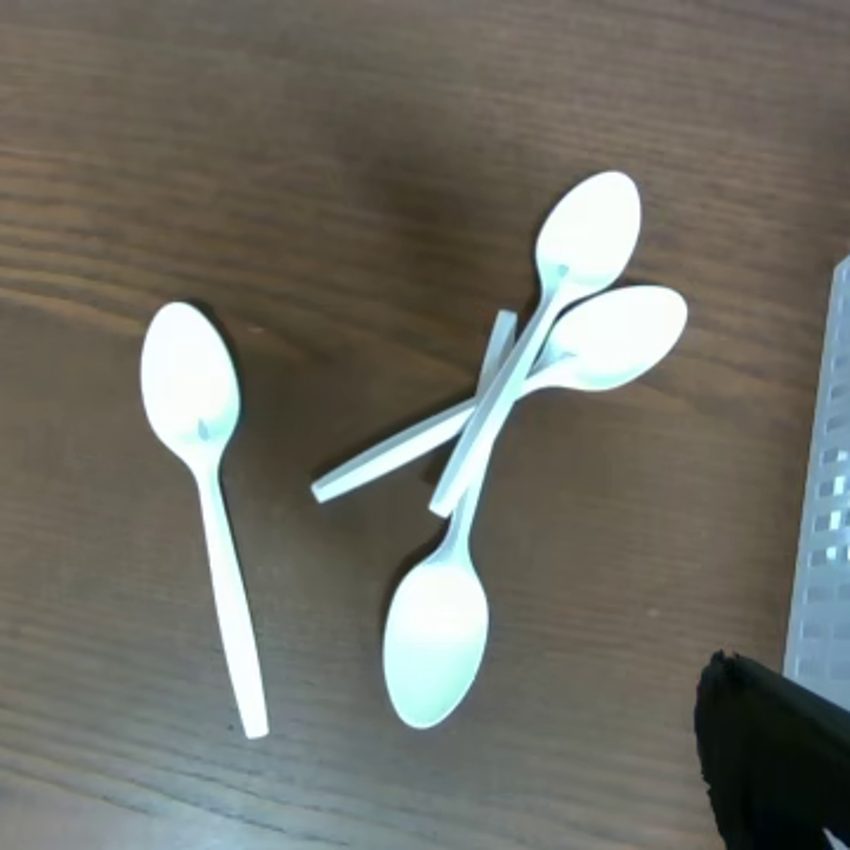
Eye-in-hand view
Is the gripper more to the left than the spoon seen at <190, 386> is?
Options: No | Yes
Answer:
No
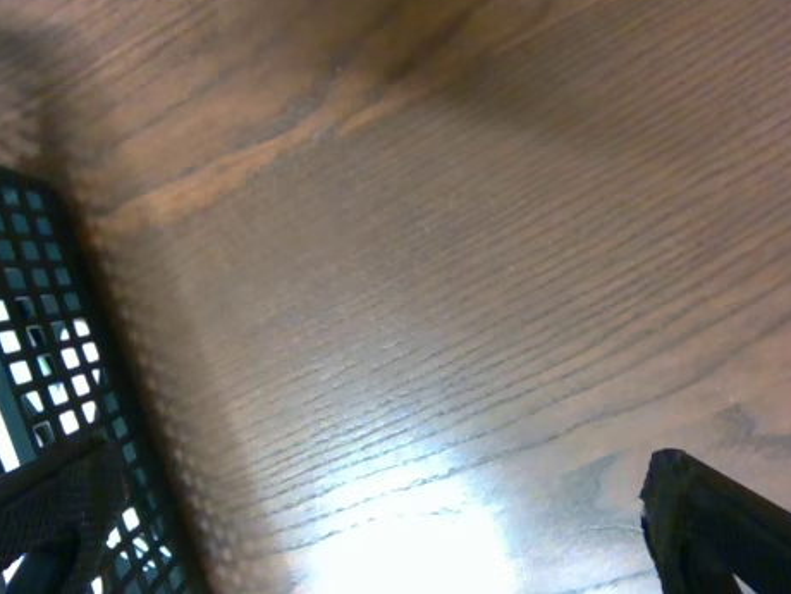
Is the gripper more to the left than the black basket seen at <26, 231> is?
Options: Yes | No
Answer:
No
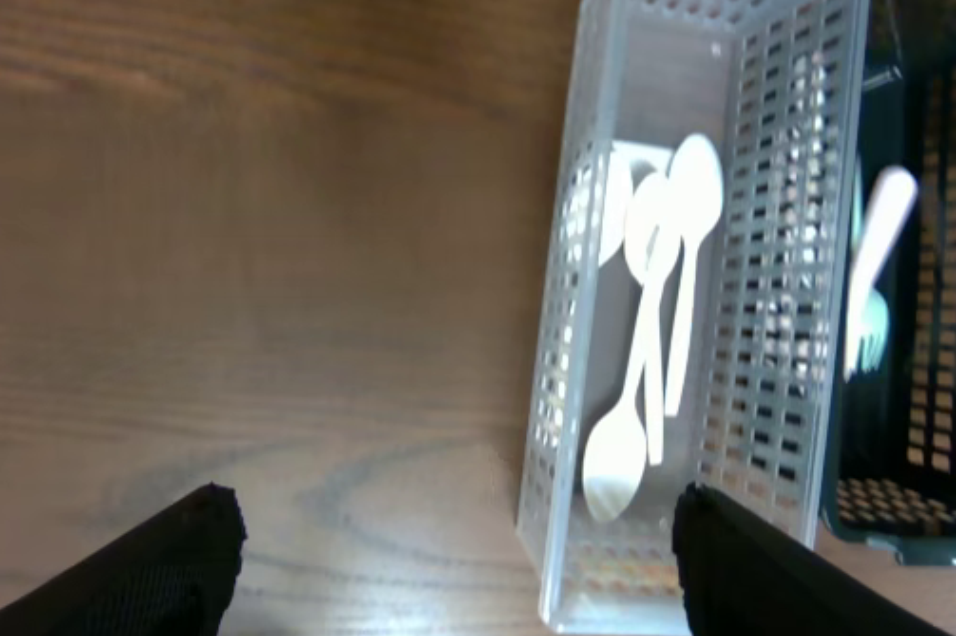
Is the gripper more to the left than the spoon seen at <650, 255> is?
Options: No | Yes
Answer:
Yes
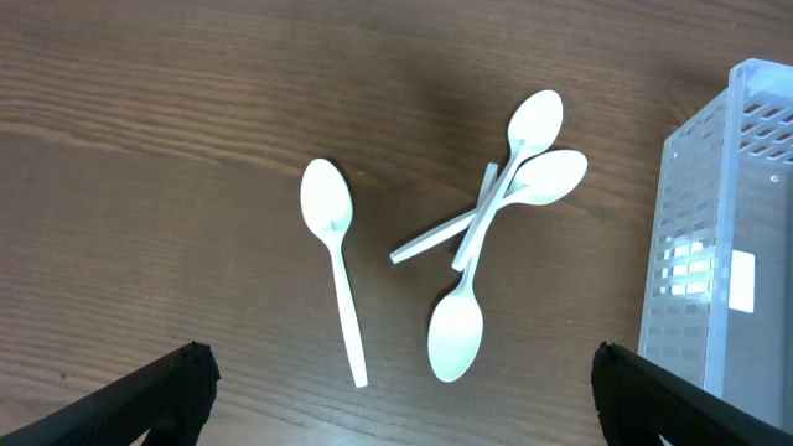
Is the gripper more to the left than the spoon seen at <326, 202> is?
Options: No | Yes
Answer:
No
